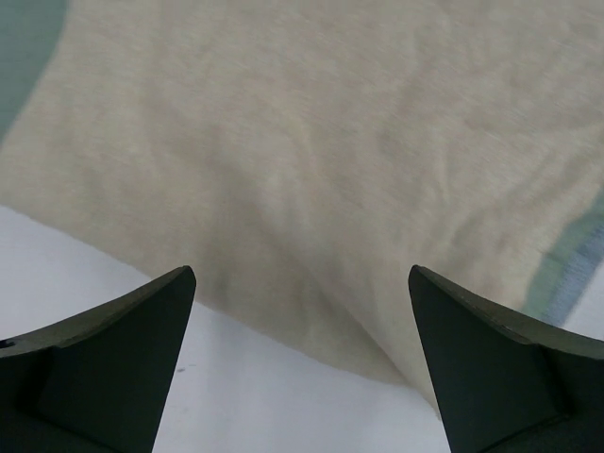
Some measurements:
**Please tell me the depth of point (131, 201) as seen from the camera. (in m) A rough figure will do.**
Point (131, 201) sits about 0.21 metres away.

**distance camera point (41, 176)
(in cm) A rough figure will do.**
Estimated at 20 centimetres.

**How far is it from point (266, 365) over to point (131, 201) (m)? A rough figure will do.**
It's about 0.14 metres.

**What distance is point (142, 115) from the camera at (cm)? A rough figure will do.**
21 centimetres from the camera.

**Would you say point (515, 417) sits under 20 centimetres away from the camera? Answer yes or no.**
yes

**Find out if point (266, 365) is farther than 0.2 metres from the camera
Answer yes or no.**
yes

